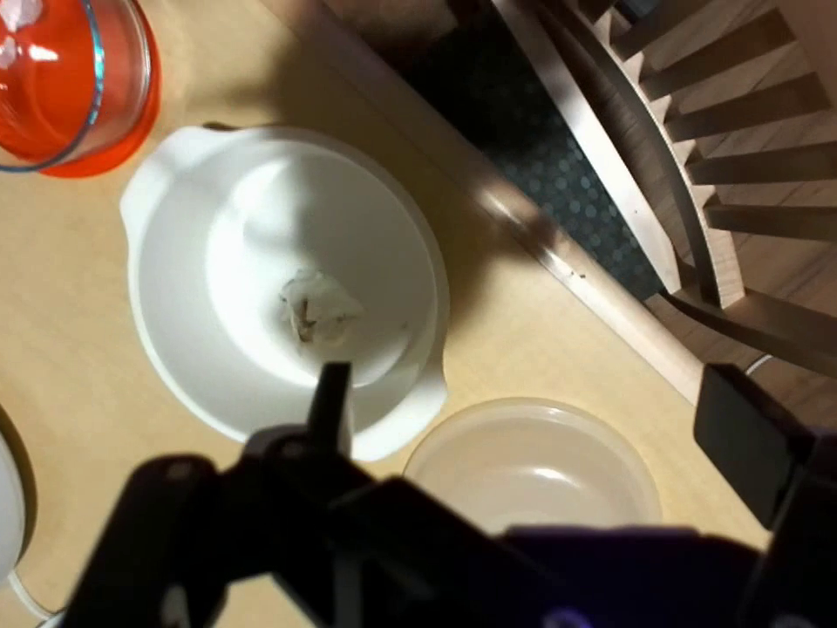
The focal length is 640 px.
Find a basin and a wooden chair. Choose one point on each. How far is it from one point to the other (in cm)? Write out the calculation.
Basin: pixel (185, 270), depth ≈ 46.2 cm
Wooden chair: pixel (786, 157), depth ≈ 45.3 cm
Difference across the image ≈ 43.6 cm
Depth difference = 46.2 - 45.3 = 0.9 cm
Distance = √(difference across the image² + depth difference²) = √(43.6² + 0.9²) = 43.6 cm
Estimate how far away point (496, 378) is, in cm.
48.3
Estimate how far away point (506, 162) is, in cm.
73.5
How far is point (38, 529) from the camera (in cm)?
58.0
